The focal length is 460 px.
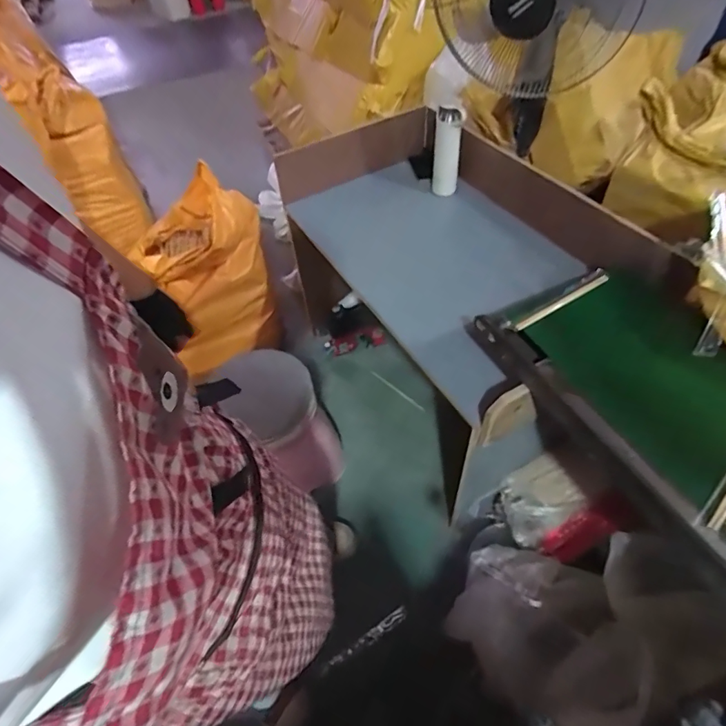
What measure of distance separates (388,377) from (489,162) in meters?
0.69

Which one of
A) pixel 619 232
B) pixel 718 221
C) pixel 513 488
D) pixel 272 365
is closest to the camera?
pixel 718 221

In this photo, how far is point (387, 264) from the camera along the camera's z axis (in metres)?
1.37

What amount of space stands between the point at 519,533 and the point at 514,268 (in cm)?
61.4

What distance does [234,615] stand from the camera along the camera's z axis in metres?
0.42

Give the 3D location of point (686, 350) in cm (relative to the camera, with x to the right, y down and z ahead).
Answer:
(56.0, -2.2, 80.5)

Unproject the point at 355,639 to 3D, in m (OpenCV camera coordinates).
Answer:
(-0.018, 0.685, 1.153)

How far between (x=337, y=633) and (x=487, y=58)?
1.43 meters

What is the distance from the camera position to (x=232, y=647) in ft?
1.47

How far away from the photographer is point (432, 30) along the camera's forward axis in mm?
1504

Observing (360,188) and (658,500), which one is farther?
(360,188)

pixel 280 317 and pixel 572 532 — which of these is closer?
pixel 572 532

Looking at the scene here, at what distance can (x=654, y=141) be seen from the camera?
3.624ft

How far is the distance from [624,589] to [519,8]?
42.53 inches

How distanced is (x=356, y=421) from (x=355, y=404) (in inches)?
2.36

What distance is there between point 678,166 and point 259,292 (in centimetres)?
111.1

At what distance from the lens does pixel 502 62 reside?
1.05m

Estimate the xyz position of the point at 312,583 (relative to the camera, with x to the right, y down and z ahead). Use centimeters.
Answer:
(-7.9, 34.3, 72.3)

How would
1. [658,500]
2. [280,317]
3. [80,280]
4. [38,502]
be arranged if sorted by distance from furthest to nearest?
[280,317], [658,500], [80,280], [38,502]

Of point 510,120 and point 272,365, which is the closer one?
point 272,365

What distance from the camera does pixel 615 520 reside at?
3.465 ft

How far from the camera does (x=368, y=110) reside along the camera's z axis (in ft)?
5.59

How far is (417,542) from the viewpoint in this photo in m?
1.27
